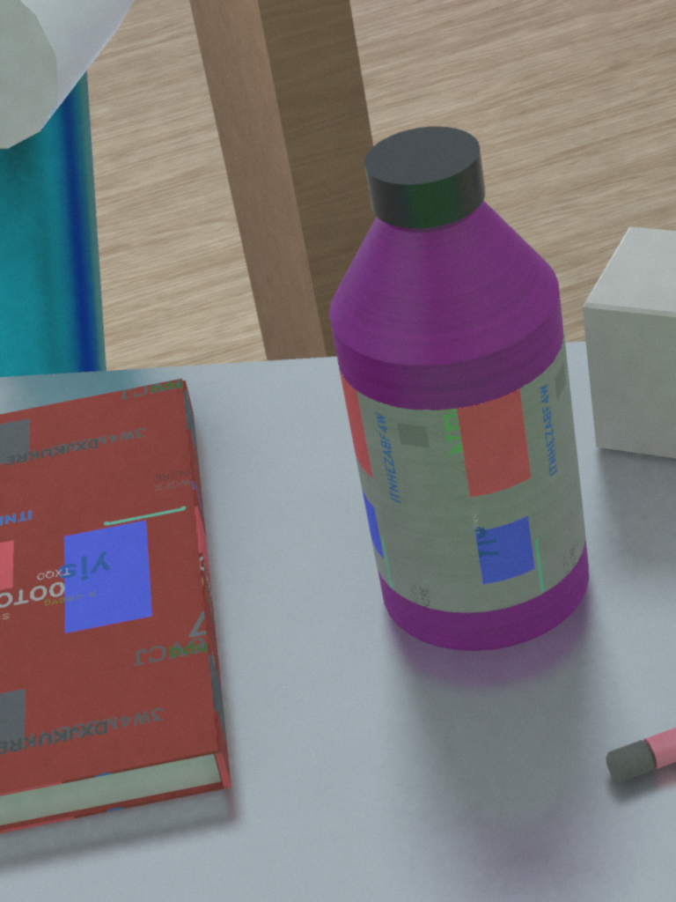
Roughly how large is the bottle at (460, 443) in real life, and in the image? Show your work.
Actual span ≈ 15.2 cm
Opposite edges: (424, 127), (484, 650)
Span in the image = √((484 − 424)² + (650 − 127)²) = 526 px
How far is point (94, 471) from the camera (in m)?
0.648
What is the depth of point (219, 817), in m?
0.537
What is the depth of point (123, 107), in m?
3.291
